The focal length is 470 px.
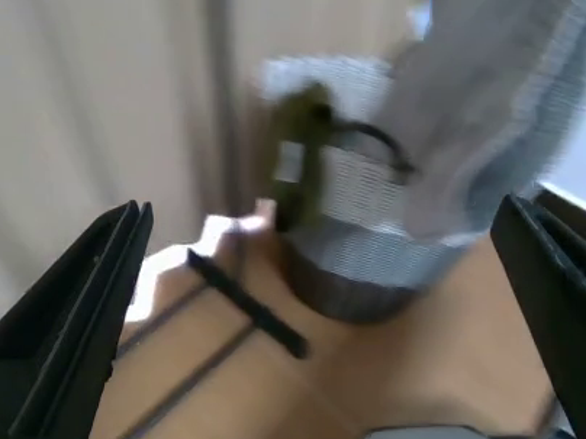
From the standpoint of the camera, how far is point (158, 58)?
0.83m

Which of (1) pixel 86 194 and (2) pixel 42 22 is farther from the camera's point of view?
(1) pixel 86 194

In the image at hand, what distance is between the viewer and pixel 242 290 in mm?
1128

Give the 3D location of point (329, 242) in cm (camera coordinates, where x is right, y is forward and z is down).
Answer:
(6.9, 91.2, 4.4)

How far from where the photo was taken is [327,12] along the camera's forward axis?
104.4 cm

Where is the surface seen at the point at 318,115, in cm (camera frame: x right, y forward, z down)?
(3.8, 74.8, -16.2)

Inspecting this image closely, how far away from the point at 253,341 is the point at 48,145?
0.58 meters

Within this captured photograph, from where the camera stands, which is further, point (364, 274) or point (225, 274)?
point (225, 274)

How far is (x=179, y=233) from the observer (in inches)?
44.81

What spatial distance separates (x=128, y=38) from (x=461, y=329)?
3.010 ft

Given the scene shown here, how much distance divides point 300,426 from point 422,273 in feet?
1.30

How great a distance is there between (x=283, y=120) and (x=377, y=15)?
0.59 metres

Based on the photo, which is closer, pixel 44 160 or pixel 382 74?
pixel 44 160

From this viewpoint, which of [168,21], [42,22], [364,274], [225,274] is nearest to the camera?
[42,22]

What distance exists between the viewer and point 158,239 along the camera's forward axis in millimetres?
1094

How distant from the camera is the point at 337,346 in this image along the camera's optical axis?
107.1 centimetres

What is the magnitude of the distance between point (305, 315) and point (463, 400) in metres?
0.38

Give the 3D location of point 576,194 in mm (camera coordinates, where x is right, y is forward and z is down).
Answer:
(763, 1301, -66)

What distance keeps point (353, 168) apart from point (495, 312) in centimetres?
61.5

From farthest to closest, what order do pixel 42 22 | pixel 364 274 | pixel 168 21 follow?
1. pixel 364 274
2. pixel 168 21
3. pixel 42 22

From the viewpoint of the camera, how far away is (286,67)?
1.02 meters

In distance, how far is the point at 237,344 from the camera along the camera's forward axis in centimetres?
106.5

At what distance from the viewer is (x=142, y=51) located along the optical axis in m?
0.80
